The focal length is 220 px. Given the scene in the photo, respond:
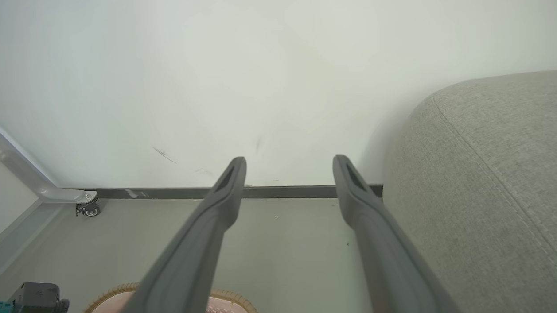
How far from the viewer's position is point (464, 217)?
19.0 centimetres

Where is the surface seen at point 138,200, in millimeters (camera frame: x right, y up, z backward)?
(-441, -139, -686)

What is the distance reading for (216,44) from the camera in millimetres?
352

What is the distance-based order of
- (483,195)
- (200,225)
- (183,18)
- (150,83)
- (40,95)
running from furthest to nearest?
(40,95) → (150,83) → (183,18) → (483,195) → (200,225)

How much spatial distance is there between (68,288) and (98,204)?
0.909 feet

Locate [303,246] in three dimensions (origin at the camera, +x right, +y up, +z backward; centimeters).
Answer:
(5.7, -20.0, -48.9)

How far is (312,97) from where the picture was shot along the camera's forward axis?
39.0 cm

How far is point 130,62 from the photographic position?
1.285 ft

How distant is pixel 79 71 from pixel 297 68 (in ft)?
1.410

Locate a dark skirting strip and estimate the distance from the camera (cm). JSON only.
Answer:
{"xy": [171, 192], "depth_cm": 64.6}

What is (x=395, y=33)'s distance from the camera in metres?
0.304

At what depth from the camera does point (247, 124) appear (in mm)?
450

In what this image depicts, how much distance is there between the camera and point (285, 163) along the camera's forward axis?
20.08 inches

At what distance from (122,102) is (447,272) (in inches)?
23.27

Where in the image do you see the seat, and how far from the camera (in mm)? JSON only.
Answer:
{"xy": [490, 182], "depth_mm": 177}

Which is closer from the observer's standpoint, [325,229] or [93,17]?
[93,17]

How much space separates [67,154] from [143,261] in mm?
383

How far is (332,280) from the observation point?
429 mm

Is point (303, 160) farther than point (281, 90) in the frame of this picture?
Yes

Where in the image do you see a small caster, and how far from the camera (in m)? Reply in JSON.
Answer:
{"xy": [87, 210], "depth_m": 0.646}
